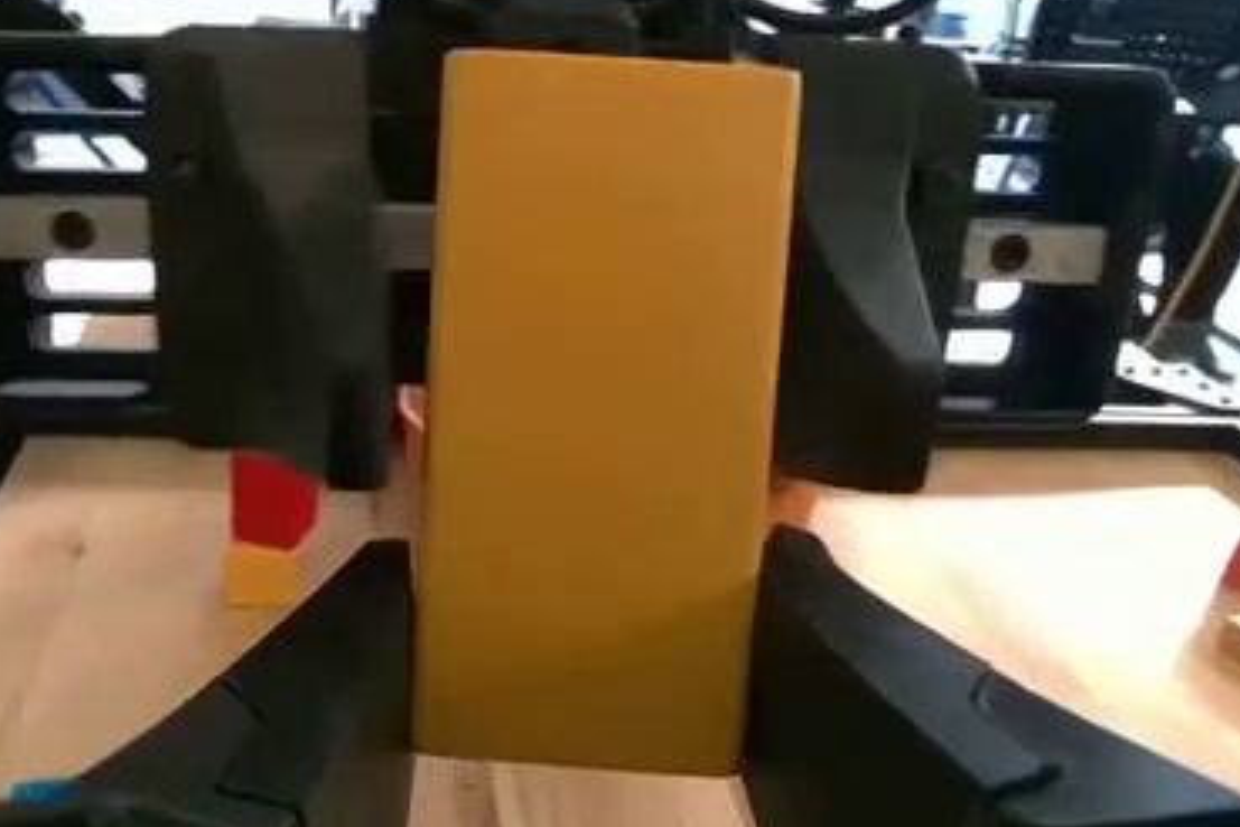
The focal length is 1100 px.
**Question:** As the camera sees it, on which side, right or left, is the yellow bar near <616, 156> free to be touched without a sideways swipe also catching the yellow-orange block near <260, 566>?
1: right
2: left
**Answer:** 1

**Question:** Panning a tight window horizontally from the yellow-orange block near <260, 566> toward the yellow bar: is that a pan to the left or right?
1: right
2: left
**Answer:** 1

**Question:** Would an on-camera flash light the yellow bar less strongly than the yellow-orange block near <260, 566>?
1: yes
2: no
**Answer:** 2

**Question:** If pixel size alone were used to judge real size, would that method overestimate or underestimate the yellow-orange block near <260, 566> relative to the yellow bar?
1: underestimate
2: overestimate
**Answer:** 1

